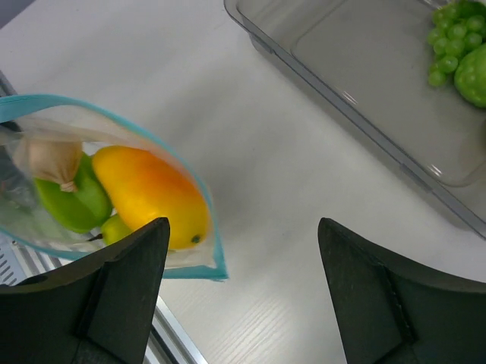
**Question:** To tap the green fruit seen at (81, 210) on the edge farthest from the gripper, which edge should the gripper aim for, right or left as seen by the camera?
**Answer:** left

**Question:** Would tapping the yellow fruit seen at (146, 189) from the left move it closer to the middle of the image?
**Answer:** yes

